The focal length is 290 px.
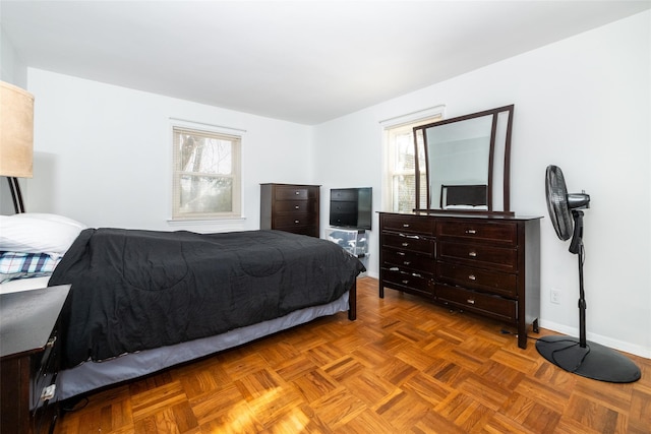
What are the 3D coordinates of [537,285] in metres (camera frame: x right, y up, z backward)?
(1.81, -0.58, -2.44)

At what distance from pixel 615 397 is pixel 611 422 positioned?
27 centimetres

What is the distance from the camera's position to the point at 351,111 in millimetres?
4320

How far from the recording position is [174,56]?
2682mm

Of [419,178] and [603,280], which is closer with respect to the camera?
[603,280]

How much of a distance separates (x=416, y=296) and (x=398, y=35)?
8.09 ft

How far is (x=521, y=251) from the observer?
2.13m

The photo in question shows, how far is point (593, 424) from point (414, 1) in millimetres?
2629

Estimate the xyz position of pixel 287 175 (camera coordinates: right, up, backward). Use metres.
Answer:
(-0.66, 0.73, -4.97)

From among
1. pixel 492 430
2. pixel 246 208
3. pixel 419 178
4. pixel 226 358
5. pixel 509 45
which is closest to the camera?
pixel 492 430

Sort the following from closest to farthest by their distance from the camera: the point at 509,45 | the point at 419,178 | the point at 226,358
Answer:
the point at 226,358
the point at 509,45
the point at 419,178

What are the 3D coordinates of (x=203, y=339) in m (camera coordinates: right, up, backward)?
(-0.78, -0.79, -1.84)

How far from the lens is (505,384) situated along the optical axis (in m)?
1.72

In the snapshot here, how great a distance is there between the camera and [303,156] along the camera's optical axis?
5.16 m

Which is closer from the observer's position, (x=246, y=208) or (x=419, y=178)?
(x=419, y=178)

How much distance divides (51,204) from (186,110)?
1890 mm

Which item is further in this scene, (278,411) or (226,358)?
(226,358)

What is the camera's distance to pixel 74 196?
3.21 metres

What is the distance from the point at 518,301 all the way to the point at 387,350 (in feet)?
3.49

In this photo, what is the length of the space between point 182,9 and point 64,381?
2.40 metres

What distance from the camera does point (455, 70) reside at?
9.65ft

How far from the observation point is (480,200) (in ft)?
9.22

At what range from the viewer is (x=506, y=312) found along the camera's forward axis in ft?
7.30
